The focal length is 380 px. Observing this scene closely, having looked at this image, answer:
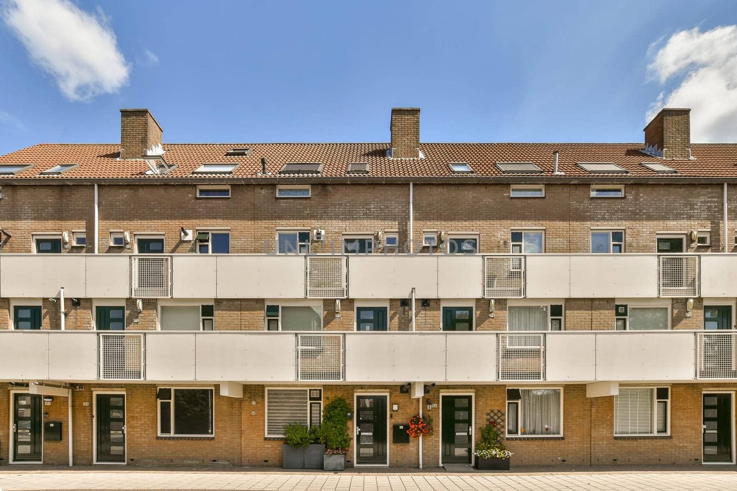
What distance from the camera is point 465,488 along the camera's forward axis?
33.3 feet

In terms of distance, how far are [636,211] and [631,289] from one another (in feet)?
8.65

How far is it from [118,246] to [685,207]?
18.2 m

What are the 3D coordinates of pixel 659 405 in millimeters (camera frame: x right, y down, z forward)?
(9280, 5099, 12188)

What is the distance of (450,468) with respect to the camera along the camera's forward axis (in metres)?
11.7

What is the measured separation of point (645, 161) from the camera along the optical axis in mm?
13969

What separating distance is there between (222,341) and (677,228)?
14.4 metres

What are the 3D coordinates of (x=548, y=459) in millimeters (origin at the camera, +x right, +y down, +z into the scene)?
(5632, 6689, 11930)

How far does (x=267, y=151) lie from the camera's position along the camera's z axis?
1540 centimetres

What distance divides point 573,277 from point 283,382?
9.08 metres

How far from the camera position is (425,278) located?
1148 cm

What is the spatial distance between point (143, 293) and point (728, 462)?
19137 mm

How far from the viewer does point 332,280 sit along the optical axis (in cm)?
1146

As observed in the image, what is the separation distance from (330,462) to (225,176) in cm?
944

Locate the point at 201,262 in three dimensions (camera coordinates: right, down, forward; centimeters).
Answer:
(-503, 53, 1150)

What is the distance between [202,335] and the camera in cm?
1095

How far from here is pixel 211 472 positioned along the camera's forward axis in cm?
1135

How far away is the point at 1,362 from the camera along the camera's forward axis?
10891 mm
